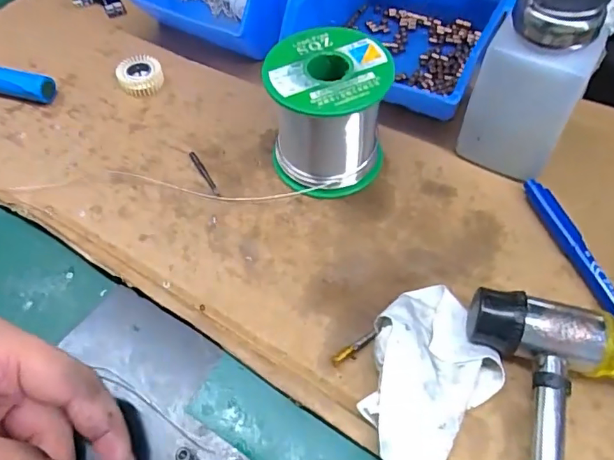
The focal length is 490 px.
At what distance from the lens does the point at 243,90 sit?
354 mm

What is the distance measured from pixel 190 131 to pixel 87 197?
80 millimetres

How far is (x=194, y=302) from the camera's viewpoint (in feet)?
0.87

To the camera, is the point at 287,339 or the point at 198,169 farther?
the point at 198,169

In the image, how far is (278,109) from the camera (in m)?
0.34

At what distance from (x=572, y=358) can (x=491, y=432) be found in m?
0.05

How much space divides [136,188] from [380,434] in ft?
0.66

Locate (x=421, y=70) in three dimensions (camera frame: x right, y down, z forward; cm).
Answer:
(8.1, -11.3, 35.2)

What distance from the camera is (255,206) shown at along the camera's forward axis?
11.75 inches

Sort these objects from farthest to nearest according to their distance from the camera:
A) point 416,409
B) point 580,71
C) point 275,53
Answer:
point 275,53
point 580,71
point 416,409

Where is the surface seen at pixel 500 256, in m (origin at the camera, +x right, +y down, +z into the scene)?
(0.107, 0.015, 0.275)

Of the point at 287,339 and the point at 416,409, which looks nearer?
the point at 416,409

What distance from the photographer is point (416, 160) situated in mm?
315

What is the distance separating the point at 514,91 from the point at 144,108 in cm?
24.2

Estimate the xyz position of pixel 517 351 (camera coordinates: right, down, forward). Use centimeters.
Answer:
(9.9, 5.7, 23.3)

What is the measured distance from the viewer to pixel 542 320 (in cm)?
22.8

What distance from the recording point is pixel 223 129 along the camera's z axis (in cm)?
33.3

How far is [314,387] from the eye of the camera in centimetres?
23.5

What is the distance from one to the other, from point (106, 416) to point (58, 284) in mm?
108

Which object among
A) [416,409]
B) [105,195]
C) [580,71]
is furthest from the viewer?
[105,195]

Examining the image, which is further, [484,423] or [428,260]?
[428,260]

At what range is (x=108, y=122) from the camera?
340 mm

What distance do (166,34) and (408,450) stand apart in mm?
350
